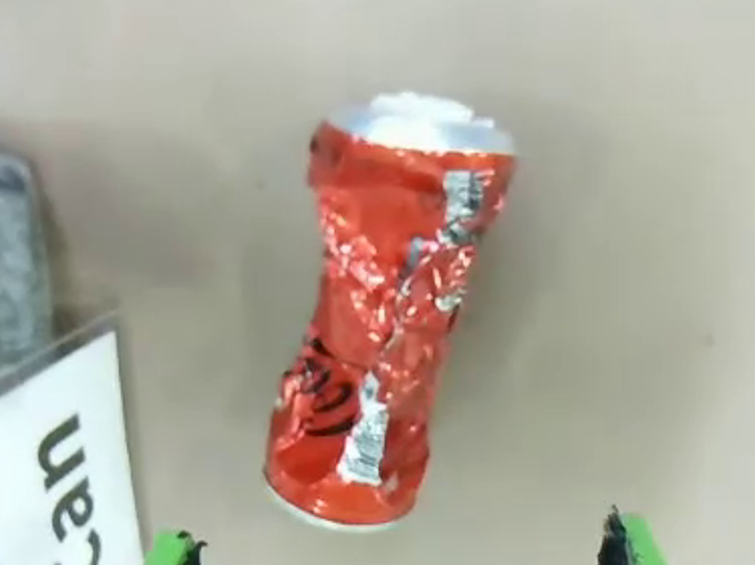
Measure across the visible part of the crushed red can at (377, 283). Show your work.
Physical span ~ 12.4 cm
Edges: (315, 519), (427, 98)
Span in pixels = sqrt((427 - 315)**2 + (519 - 98)**2) = 436 px
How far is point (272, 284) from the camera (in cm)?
23.9
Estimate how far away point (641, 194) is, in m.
0.220
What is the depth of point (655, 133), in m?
0.211
